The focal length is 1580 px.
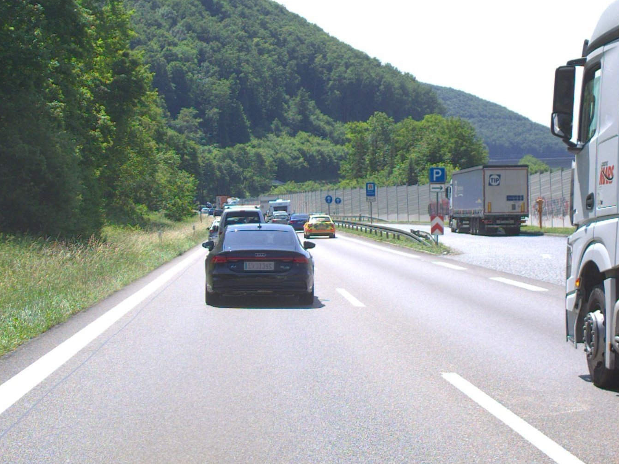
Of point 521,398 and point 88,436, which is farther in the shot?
point 521,398

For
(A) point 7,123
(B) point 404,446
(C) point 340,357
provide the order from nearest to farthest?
(B) point 404,446 < (C) point 340,357 < (A) point 7,123

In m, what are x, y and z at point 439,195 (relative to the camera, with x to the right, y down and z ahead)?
(5.09, -1.42, 62.24)

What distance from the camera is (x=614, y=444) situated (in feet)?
35.7

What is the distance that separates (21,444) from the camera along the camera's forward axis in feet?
34.8

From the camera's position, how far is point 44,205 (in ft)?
151

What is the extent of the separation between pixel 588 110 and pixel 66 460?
6867 millimetres

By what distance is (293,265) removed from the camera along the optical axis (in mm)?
26127

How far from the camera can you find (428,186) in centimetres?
6224

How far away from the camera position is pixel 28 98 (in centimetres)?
4681

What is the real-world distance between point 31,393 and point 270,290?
41.3 ft

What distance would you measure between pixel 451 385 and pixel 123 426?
397cm

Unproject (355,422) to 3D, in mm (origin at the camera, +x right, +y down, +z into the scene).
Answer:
(347, 1433, 11987)

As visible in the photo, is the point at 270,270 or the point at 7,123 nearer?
the point at 270,270

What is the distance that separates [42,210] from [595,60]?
34.0m

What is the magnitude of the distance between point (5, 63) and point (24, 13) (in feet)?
7.16

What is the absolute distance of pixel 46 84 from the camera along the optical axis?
48340 mm

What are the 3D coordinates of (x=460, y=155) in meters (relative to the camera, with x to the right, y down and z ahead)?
(5.87, -2.97, 62.06)

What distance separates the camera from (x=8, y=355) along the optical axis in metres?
16.7

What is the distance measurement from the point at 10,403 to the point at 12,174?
34.0m

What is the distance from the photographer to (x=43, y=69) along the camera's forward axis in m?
46.8

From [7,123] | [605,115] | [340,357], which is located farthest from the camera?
[7,123]

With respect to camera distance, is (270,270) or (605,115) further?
(270,270)
